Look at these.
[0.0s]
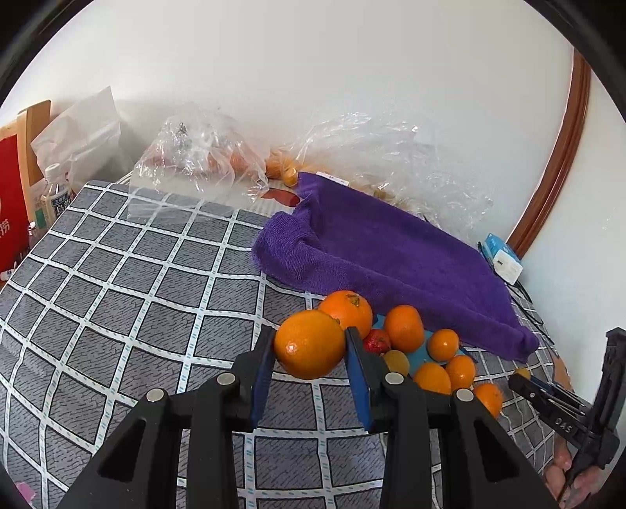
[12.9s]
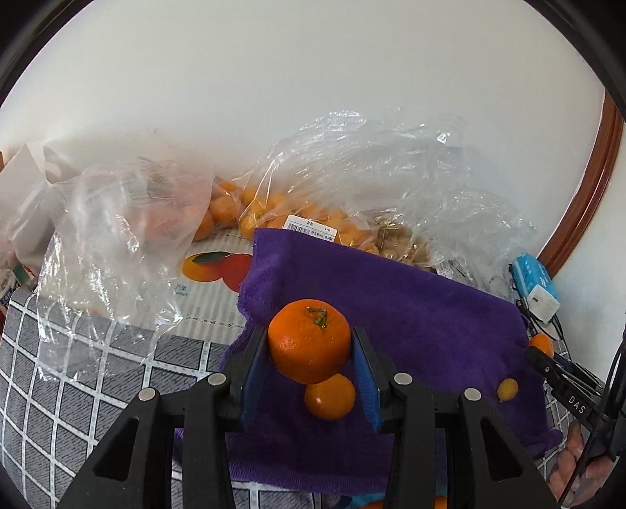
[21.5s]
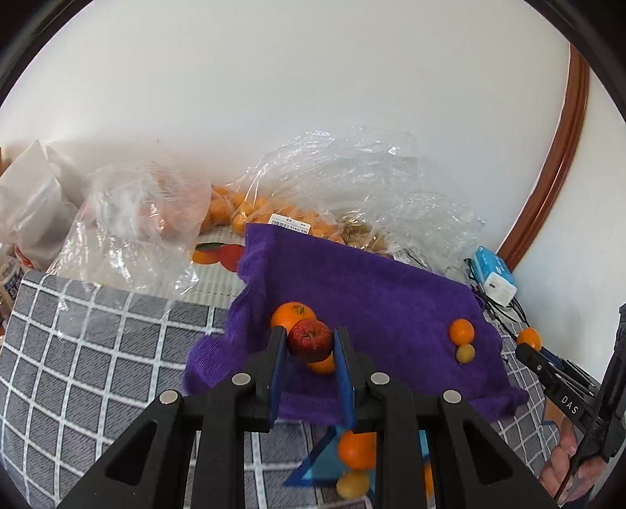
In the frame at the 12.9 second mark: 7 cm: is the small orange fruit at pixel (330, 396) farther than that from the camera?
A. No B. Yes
B
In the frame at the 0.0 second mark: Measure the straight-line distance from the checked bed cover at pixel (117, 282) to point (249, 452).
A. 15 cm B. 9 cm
A
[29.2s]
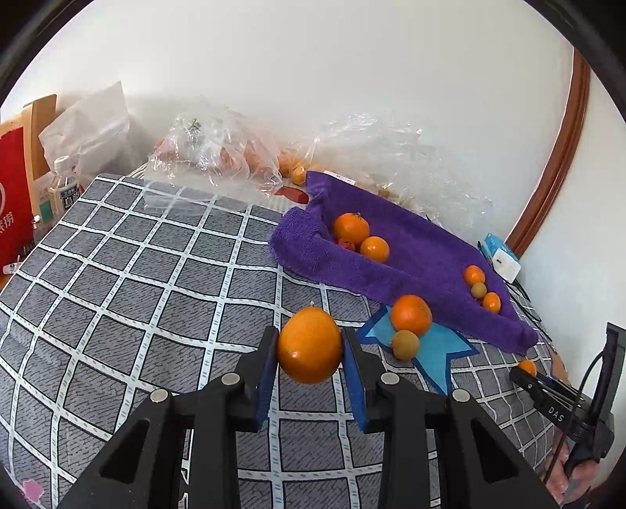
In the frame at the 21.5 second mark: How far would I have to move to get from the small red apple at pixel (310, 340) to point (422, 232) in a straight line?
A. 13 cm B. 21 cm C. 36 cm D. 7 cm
C
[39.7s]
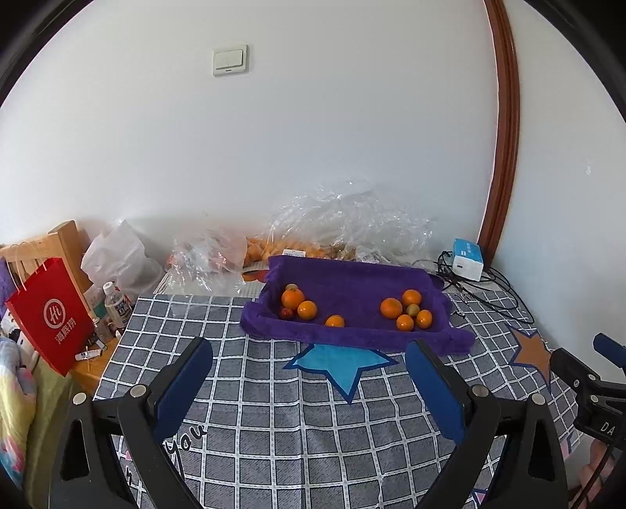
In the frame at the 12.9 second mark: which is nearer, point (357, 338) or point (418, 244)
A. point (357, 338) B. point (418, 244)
A
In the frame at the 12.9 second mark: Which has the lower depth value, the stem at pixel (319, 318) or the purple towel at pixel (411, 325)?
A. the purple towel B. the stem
B
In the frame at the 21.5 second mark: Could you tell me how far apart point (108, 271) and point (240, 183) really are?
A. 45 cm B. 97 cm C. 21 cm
C
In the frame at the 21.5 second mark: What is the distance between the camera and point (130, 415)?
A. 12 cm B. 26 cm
A
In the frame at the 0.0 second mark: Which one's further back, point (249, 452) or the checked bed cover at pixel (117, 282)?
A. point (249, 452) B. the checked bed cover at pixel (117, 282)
B
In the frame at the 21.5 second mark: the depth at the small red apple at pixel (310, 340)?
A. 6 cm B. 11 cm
B
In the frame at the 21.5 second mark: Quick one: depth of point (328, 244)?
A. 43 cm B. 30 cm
B
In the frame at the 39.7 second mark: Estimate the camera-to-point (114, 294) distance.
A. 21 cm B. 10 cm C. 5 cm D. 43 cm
D
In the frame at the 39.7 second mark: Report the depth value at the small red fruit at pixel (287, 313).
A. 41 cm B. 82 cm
A
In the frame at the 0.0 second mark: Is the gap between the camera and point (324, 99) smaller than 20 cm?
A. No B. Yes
A
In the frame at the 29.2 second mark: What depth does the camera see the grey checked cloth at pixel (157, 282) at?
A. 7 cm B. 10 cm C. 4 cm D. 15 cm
D
